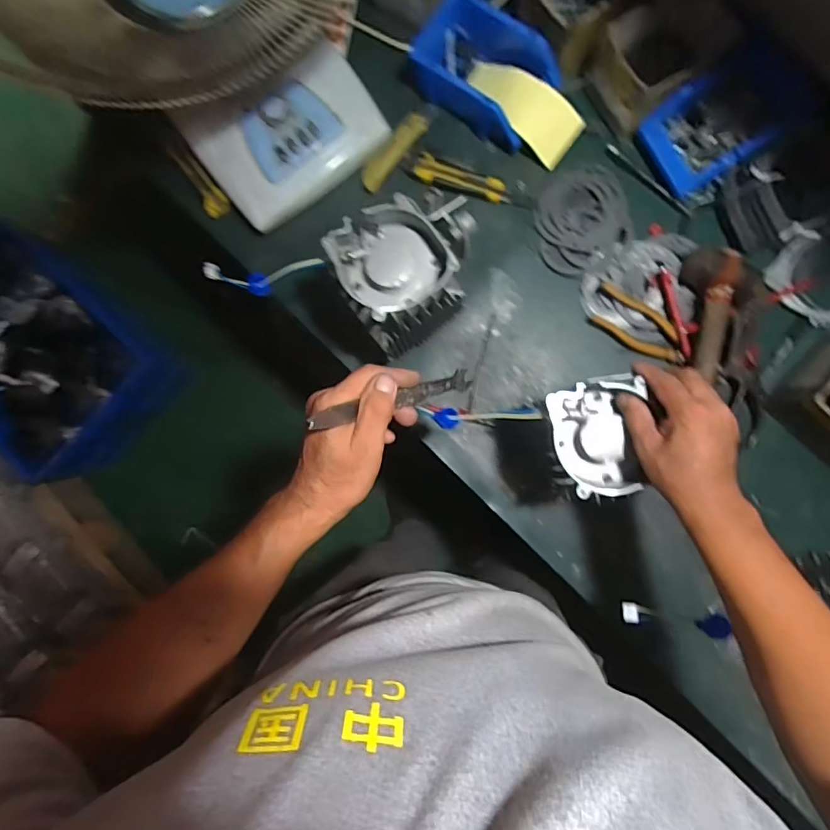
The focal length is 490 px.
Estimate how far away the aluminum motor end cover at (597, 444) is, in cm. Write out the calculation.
Edges: (597, 378), (597, 497)
True span ≈ 12.3 cm
Apparent span = 497 − 378 = 119 px
Depth = focal length × true span ÷ apparent span = 490 × 12.3 ÷ 119 = 50.6 cm
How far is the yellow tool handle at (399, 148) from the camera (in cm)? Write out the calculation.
Edges: (424, 113), (363, 187)
True span ≈ 13.7 cm
Apparent span = √((424 − 363)² + (187 − 113)²) = 96 px
Depth = focal length × true span ÷ apparent span = 490 × 13.7 ÷ 96 = 69.9 cm
